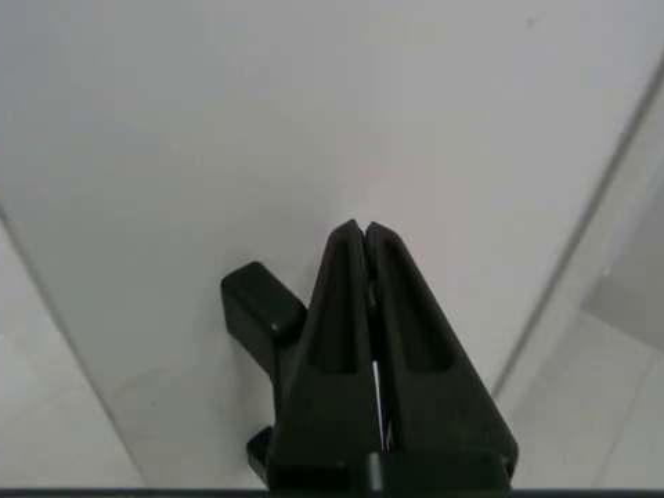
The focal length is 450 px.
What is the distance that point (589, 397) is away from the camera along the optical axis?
2.687 ft

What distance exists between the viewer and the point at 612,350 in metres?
0.899

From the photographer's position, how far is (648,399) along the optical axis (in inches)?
32.04

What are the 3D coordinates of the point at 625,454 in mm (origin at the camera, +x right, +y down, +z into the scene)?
(488, 341, 735)

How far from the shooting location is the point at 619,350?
35.38 inches

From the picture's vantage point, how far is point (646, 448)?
0.744 meters

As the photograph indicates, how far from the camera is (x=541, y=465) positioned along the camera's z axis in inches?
28.92

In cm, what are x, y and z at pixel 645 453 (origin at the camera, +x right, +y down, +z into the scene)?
(52.2, 34.0, 73.8)

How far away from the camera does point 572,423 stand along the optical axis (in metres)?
0.779

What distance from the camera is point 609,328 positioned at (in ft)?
3.103

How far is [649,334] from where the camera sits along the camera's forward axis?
92.4 cm
